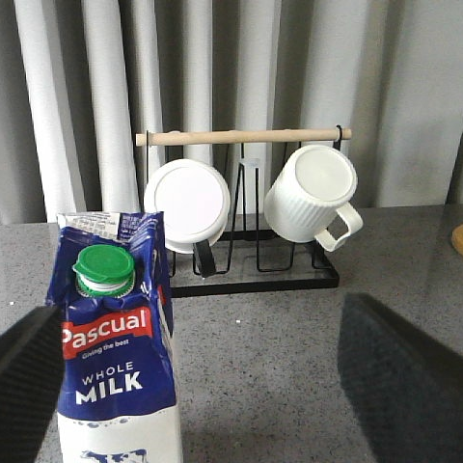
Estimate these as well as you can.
the milk located at 118,358 position wrt fingertips (centimetres; count right and down and forward as positive):
-4.9, 9.3, 11.8
